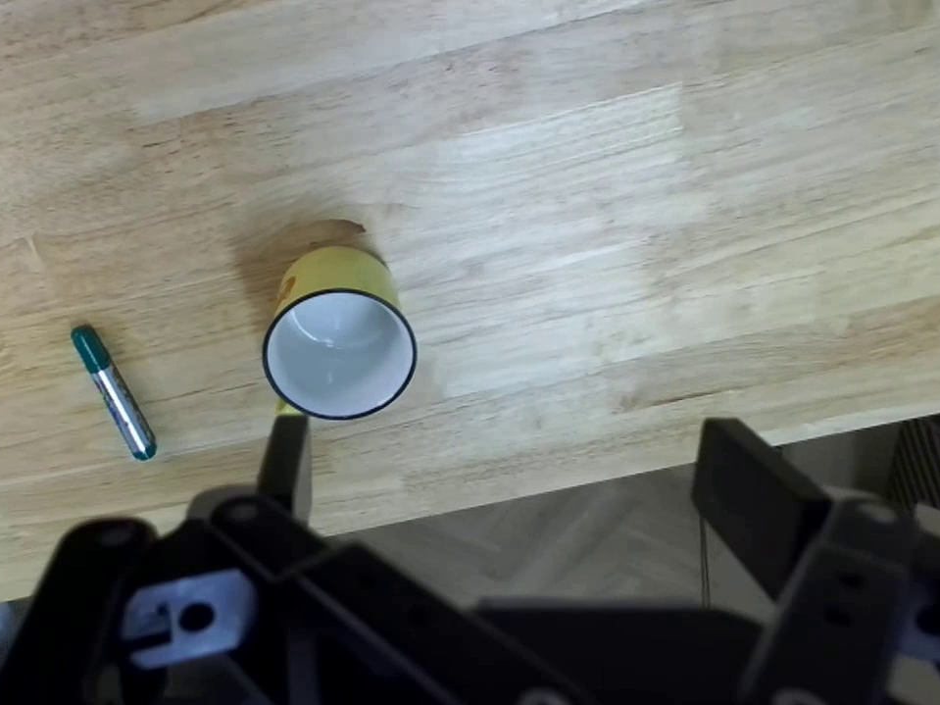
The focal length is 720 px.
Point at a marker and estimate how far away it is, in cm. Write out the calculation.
Position in the image: (126, 415)
Endpoints: (79, 325), (149, 458)
Size in pixels = √((149 − 79)² + (458 − 325)²) = 150 px
Physical size ≈ 11.8 cm
Depth = focal length × physical size ÷ size in pixels = 720 × 11.8 ÷ 150 = 56.6 cm
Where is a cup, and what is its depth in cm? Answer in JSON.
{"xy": [340, 341], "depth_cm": 52.7}
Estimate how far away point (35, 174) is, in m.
0.47
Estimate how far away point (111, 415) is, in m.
0.56
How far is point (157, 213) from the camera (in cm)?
48.3
